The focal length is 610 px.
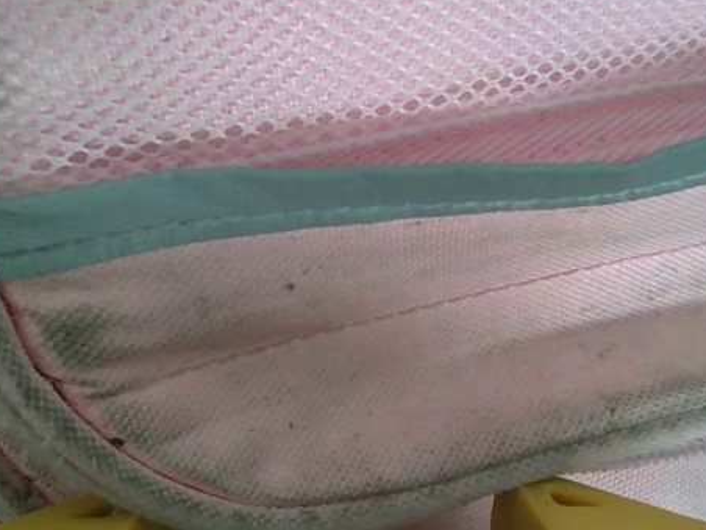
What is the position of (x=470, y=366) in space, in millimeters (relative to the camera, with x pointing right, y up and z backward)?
(16, -14, -86)

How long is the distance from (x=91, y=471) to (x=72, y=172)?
0.117 ft

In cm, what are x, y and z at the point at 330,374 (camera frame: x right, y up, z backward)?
(-0.3, -1.5, -8.2)

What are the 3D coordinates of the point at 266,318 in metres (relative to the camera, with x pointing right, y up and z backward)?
(-0.011, -0.007, -0.078)

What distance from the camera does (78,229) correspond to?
69 millimetres

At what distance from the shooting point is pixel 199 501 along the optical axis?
0.242 feet

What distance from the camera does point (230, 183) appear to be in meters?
0.07

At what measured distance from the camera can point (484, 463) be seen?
8.0 centimetres

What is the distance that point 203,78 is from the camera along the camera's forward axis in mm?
71

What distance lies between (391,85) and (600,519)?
0.06 m

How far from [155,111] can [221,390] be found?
3.5cm

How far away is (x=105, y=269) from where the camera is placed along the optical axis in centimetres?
7.0

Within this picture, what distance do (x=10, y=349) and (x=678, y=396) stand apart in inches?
3.50

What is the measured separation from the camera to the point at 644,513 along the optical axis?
0.08 m

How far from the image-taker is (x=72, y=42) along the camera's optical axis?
0.211 feet

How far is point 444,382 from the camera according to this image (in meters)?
0.08

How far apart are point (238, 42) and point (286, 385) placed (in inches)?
1.68
